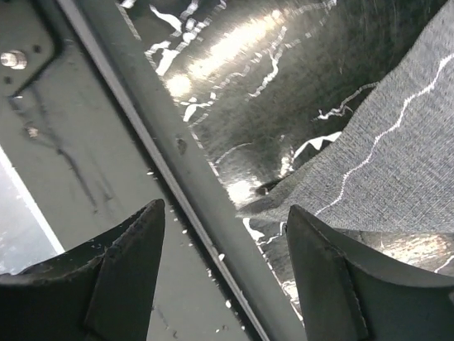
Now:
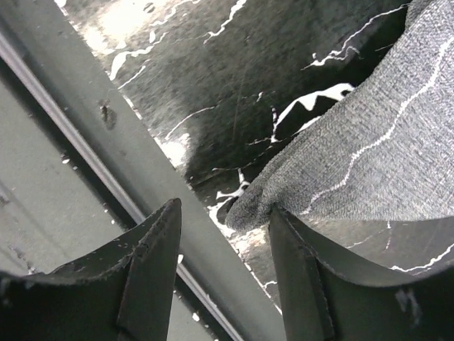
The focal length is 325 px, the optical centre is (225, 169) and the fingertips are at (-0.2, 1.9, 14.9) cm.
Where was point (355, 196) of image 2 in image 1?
[348, 209]
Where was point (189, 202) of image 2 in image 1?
[230, 210]
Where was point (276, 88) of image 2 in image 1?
[293, 133]
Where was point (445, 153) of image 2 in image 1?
[420, 182]
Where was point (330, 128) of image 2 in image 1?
[328, 155]
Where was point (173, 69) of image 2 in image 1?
[225, 117]
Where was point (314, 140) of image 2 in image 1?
[317, 166]
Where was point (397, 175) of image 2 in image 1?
[378, 193]
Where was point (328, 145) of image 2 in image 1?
[327, 168]
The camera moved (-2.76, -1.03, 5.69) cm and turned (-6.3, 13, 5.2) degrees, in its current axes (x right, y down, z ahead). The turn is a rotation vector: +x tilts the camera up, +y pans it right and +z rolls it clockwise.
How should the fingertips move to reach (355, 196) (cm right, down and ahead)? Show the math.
Same point in image 1: (348, 209)
Lens distortion: small
Without the rotation = (348, 209) rotated by (6.3, -13, -5.2) degrees = (270, 164)
Disparity in x = 270 − 355 = -85 px
Pixels from centre = 270 − 225 = 45 px
Depth = (focal length × move right − pixels from centre × move ahead) ÷ disparity = (325 × (-2.76) − 45 × 5.69) ÷ (-85) = (-897 − 256.05) ÷ (-85) = -1153.05 ÷ (-85) = 13.6 cm
Right of the camera = (x − centre x) × depth ÷ focal length = (355 − 225) × 13.6 ÷ 325 = 5.4 cm
Down from the camera = (y − centre y) × depth ÷ focal length = (196 − 169) × 13.6 ÷ 325 = 1.1 cm
From the fingertips = (right, down, depth) − fingertips = (5.4, 1.1, 13.6) − (-0.2, 1.9, 14.9) = (5.6, -0.8, -1.3) cm
Between the fingers? no
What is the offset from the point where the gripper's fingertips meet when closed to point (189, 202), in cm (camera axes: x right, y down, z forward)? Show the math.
Same point in image 1: (230, 210)
Lens distortion: small
Without the rotation = (230, 210) rotated by (6.3, -13, -5.2) degrees = (158, 177)
Disparity in x = 158 − 189 = -31 px
Pixels from centre = 158 − 225 = -67 px
Depth = (focal length × move right − pixels from centre × move ahead) ÷ disparity = (325 × (-2.76) − (-67) × 5.69) ÷ (-31) = (-897 − (-381.23)) ÷ (-31) = -515.77 ÷ (-31) = 16.6 cm
Right of the camera = (x − centre x) × depth ÷ focal length = (189 − 225) × 16.6 ÷ 325 = -1.8 cm
Down from the camera = (y − centre y) × depth ÷ focal length = (202 − 169) × 16.6 ÷ 325 = 1.7 cm
From the fingertips = (right, down, depth) − fingertips = (-1.8, 1.7, 16.6) − (-0.2, 1.9, 14.9) = (-1.6, -0.2, 1.7) cm
Between the fingers? maybe
